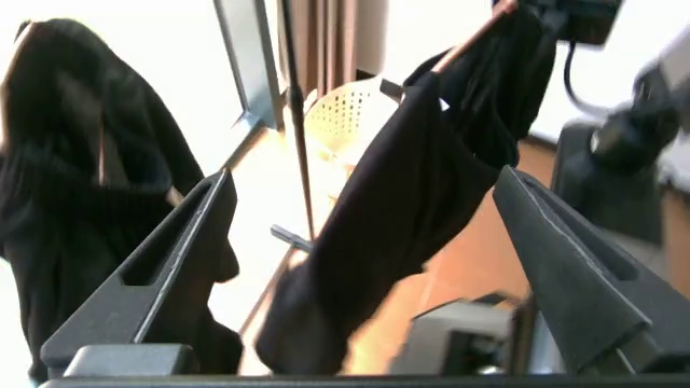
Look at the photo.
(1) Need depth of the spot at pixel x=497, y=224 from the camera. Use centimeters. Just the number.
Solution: 141
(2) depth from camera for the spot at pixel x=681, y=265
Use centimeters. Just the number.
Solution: 131
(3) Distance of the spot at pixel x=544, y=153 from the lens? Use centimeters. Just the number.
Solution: 158
